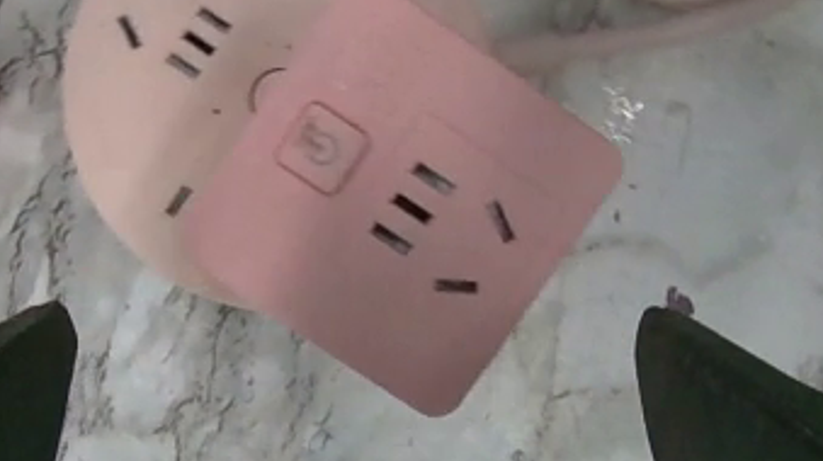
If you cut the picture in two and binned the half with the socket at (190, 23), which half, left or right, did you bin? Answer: left
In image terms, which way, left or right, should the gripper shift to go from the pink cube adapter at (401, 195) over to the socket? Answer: left
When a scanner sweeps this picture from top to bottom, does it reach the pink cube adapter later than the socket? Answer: yes
